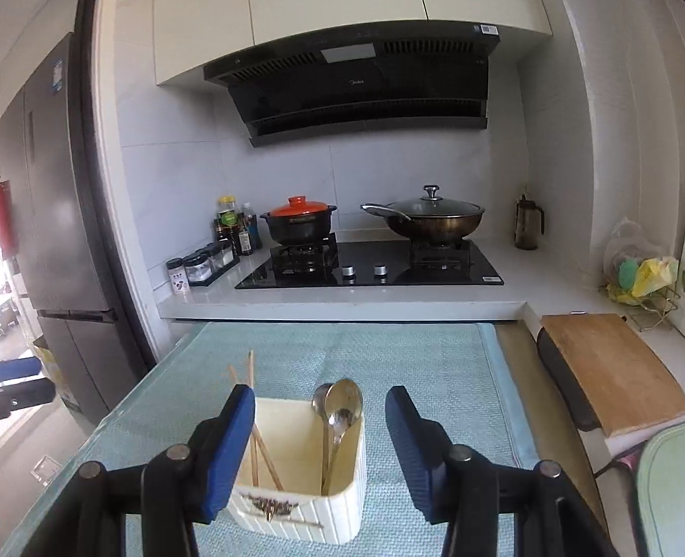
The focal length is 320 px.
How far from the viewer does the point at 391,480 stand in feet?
1.149

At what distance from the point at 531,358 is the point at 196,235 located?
1116 millimetres

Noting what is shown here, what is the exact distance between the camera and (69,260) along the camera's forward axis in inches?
31.94

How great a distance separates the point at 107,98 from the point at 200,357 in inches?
30.60

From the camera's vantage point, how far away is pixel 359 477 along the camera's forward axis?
257mm

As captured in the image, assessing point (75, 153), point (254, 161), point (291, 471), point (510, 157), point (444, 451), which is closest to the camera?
point (444, 451)

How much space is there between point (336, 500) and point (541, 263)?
3.087ft

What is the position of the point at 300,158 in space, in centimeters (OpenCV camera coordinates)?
(-16.0, -48.6, 119.7)

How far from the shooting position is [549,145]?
2.652 feet

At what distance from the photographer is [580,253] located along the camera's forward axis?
2.298 feet

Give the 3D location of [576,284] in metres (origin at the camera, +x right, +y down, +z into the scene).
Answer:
(0.647, 0.000, 0.694)

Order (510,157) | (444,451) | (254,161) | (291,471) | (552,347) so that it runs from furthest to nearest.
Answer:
(254,161) → (510,157) → (552,347) → (291,471) → (444,451)

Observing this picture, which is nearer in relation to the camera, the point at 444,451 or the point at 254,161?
the point at 444,451

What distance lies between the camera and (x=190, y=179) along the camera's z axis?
103.2 centimetres

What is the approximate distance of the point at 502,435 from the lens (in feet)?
1.279

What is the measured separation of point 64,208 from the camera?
0.736 metres

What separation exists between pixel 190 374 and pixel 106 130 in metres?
0.705

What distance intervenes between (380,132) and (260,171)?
514mm

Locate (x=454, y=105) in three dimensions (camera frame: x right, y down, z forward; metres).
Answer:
(0.390, -0.599, 0.923)

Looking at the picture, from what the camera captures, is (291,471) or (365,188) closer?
(291,471)

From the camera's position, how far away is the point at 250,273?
1.001 metres

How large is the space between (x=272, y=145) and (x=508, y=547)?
4.502 feet

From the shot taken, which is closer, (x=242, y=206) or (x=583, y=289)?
(x=583, y=289)
